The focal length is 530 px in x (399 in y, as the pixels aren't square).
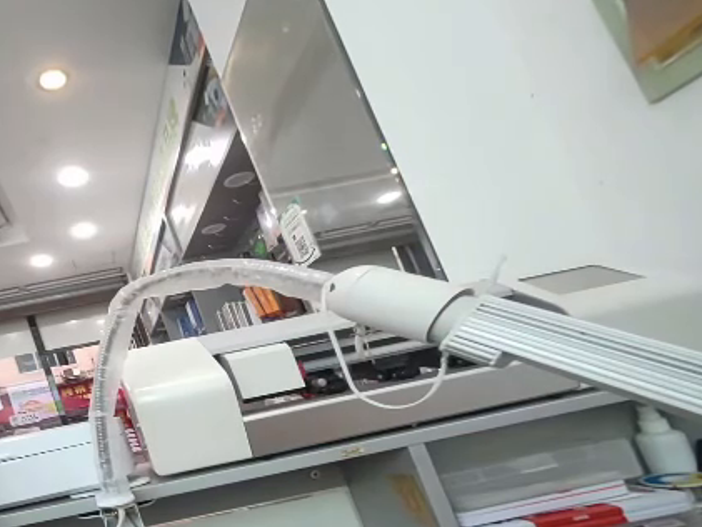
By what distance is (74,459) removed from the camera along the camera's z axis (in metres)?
0.39

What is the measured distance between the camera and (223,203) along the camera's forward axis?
178.2 cm

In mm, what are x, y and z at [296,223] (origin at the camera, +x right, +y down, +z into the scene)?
(-109, -112, 1221)

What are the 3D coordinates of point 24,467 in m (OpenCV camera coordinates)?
(-0.258, 0.220, 0.364)

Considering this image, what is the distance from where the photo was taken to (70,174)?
264.7 cm

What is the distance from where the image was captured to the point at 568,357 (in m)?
0.24

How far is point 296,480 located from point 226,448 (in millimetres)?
241

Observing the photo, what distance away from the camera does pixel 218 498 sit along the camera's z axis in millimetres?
577

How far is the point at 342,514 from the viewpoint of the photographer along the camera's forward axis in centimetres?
62.8

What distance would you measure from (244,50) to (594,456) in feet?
3.70

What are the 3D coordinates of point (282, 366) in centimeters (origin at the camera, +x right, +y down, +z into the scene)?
(-5.3, 12.0, 50.1)

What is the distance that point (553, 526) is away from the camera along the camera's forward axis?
0.51m

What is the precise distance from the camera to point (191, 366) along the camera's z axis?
0.46m

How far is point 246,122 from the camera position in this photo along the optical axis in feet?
4.33
